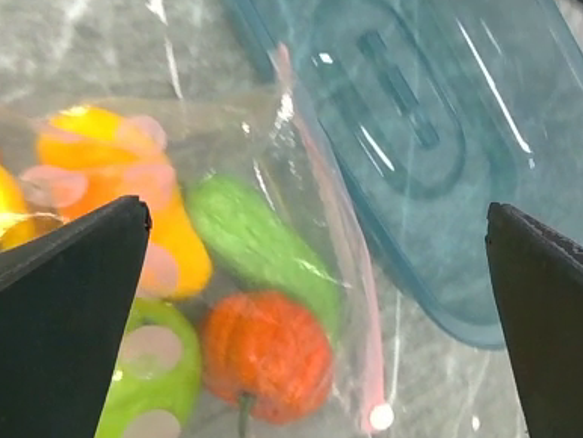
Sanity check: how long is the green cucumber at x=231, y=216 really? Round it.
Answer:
approx. 11 centimetres
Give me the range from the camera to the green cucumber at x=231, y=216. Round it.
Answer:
approx. 33 centimetres
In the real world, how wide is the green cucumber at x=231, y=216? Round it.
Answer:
approx. 4 centimetres
